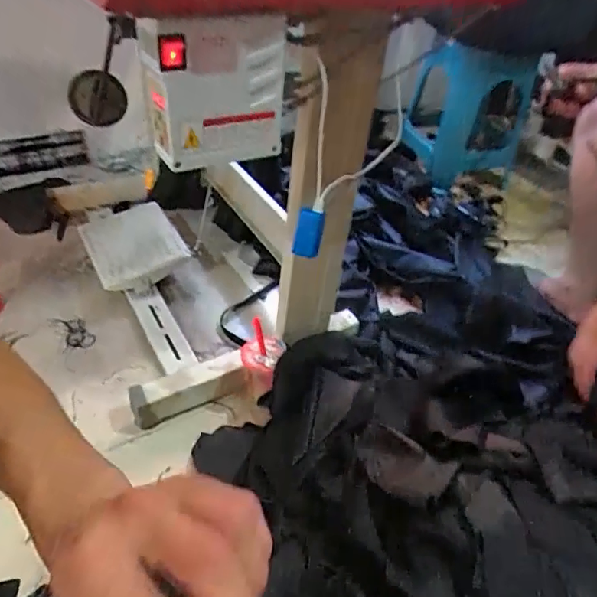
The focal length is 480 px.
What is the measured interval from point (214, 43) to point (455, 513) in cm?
58.0

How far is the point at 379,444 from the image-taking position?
71.1 centimetres

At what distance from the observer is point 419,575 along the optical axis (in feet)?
1.85

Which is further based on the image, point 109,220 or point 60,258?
point 109,220

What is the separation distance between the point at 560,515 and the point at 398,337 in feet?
1.77

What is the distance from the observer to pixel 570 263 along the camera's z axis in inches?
47.15

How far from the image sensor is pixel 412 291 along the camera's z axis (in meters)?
1.28

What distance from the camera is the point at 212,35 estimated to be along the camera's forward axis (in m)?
0.45

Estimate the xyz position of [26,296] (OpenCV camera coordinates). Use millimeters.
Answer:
(-649, -5, 1144)

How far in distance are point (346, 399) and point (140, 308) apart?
54.4 cm

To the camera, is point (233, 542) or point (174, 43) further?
point (174, 43)

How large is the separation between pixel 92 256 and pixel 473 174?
1.33 m

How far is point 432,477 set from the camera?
2.016ft

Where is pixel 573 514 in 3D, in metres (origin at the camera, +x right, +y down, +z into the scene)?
(0.340, 0.267, 0.592)

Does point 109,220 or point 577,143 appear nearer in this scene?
point 577,143

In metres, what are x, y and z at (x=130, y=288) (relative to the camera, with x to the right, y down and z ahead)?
(-0.397, -0.024, 1.134)

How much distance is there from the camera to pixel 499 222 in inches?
59.92

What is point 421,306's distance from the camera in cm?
125.7

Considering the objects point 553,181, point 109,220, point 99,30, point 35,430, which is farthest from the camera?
point 553,181

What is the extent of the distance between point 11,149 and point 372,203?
1119 mm

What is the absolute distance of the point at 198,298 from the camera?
118.1 centimetres

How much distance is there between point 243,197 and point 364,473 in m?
0.74

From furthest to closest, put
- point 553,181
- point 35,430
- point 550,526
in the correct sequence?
point 553,181 > point 550,526 > point 35,430
